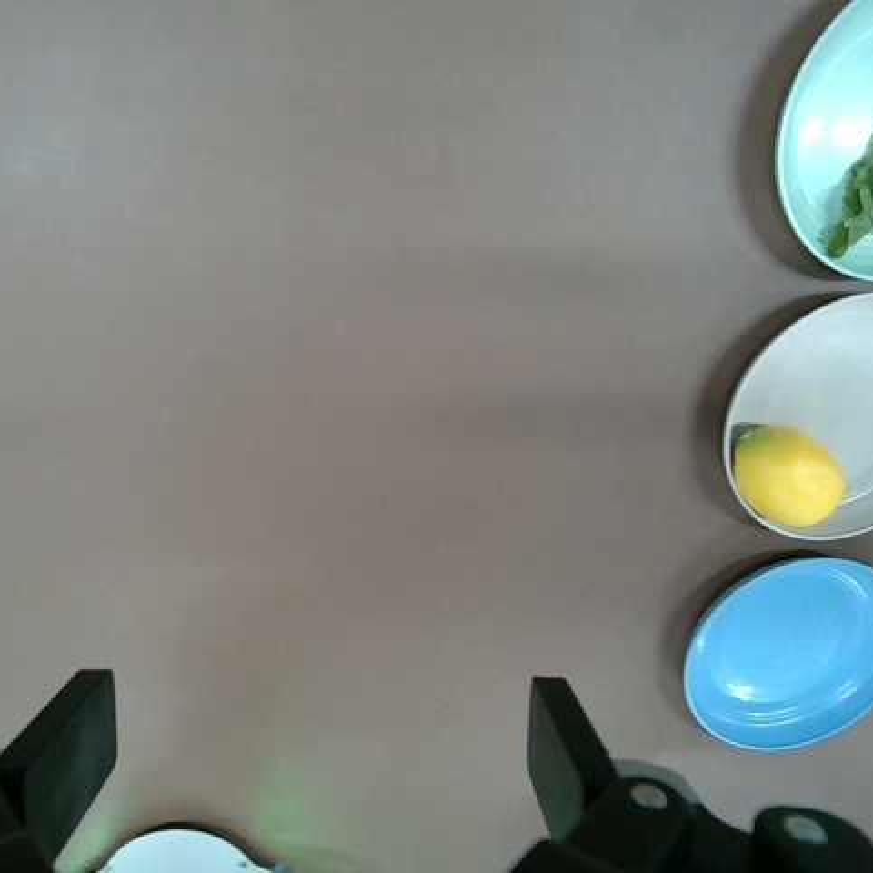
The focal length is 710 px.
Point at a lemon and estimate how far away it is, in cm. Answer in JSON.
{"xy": [792, 482], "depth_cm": 50.1}
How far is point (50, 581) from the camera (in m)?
0.56
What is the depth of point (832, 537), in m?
0.56
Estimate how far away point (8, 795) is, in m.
0.11
